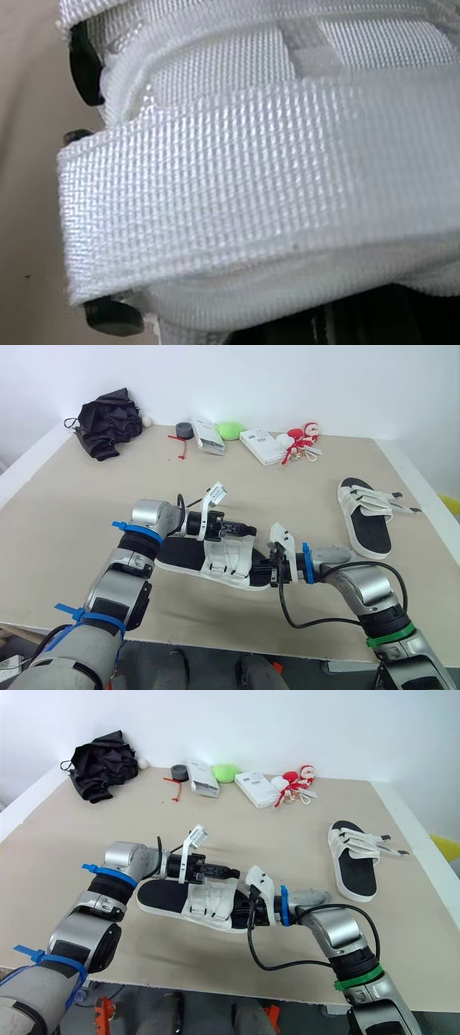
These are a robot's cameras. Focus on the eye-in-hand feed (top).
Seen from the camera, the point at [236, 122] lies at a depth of 6.3 centimetres.
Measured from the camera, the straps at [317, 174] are 5.7 centimetres away.
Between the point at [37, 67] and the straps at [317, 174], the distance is 20.0 centimetres.
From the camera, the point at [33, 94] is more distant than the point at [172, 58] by 14.1 centimetres.
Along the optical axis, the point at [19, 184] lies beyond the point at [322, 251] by 12.9 centimetres.
